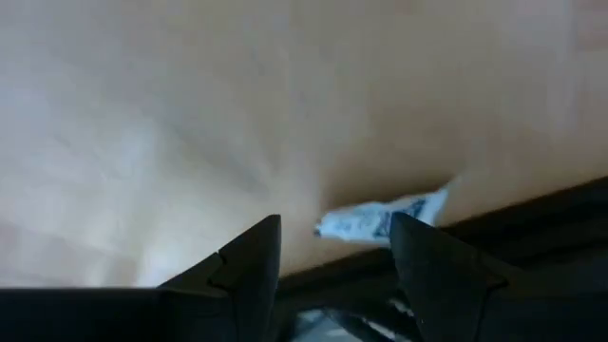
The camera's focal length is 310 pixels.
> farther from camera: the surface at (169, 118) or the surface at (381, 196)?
Of the surface at (169, 118) and the surface at (381, 196), the one with the larger depth is the surface at (381, 196).
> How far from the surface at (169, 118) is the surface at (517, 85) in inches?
Straight-line distance, the surface at (517, 85) to the surface at (169, 118): 3.8 inches.
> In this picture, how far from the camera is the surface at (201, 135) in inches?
Looking through the camera, the surface at (201, 135) is about 3.6 inches away.
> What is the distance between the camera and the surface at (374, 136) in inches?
The image puts the surface at (374, 136) at a depth of 3.8 inches.
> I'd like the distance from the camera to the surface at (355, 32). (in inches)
The camera is separated from the surface at (355, 32) by 2.7 inches.
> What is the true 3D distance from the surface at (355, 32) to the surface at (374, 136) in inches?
Going straight from the surface at (355, 32) to the surface at (374, 136) covers 1.4 inches.
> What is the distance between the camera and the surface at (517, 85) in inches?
The z-distance from the camera to the surface at (517, 85) is 3.2 inches.
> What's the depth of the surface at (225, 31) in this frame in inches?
Seen from the camera, the surface at (225, 31) lies at a depth of 2.7 inches.
